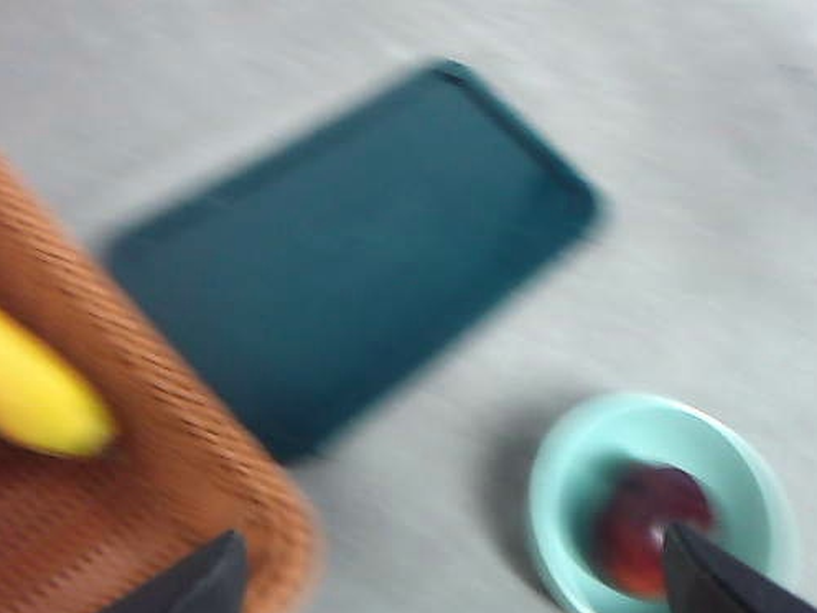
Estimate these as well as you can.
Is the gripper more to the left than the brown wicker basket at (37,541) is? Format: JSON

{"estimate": false}

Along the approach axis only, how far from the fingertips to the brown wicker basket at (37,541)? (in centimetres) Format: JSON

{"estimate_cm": 16.8}

